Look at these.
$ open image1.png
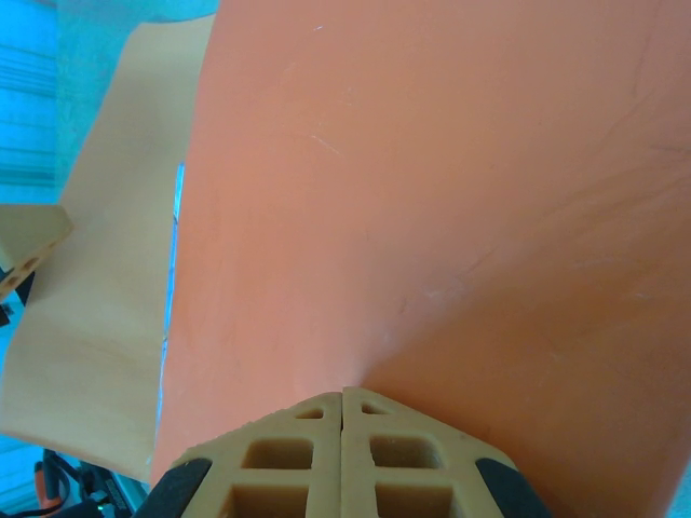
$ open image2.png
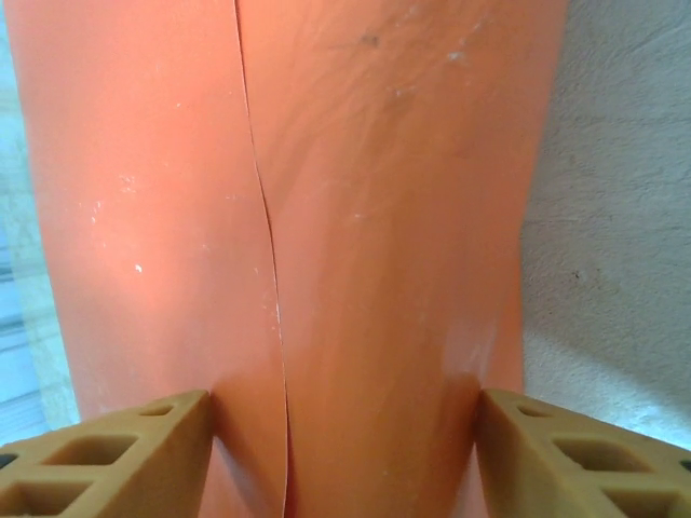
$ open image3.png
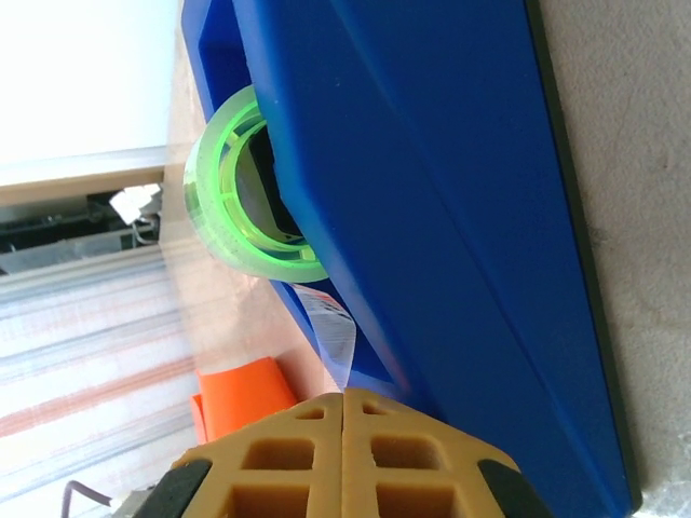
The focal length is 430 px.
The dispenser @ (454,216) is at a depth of 3.2 in.
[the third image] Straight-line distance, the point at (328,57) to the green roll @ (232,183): 1.1 in.
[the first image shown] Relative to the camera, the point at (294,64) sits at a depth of 3.9 in.
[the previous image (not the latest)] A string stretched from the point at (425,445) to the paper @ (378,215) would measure 1.8 in.
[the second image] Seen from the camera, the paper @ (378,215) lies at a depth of 2.9 in.
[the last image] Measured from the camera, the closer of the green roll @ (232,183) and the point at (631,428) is the green roll @ (232,183).
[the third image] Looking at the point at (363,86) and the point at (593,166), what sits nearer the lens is the point at (363,86).
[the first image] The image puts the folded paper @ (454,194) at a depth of 2.9 in.
